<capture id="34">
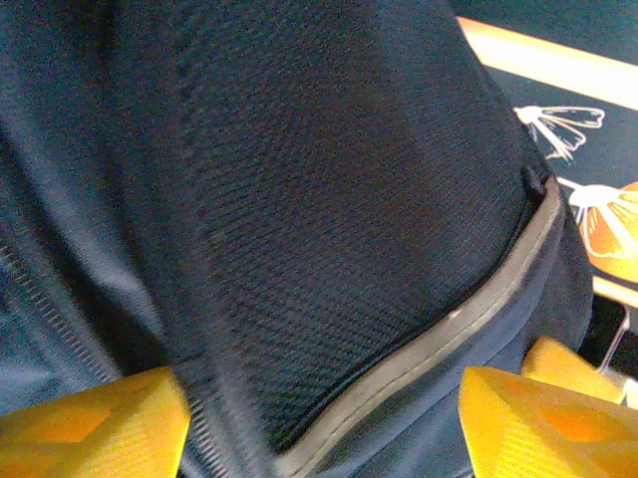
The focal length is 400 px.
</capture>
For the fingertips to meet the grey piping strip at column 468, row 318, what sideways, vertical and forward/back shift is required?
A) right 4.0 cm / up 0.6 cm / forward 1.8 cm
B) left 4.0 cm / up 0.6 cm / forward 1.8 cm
A
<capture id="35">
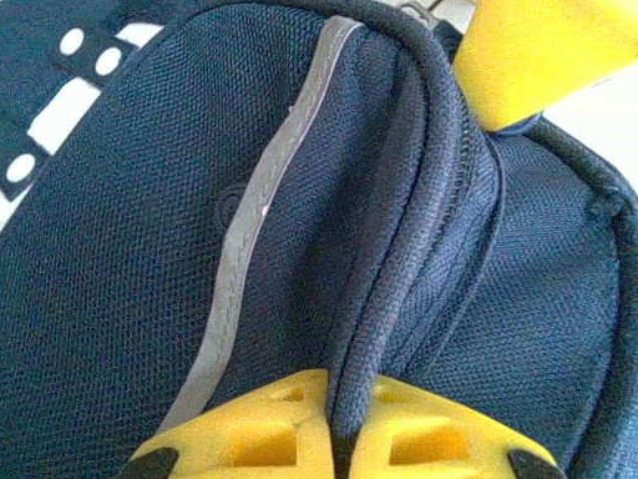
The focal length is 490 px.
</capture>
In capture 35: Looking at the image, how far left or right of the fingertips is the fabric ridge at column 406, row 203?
right 1.2 cm
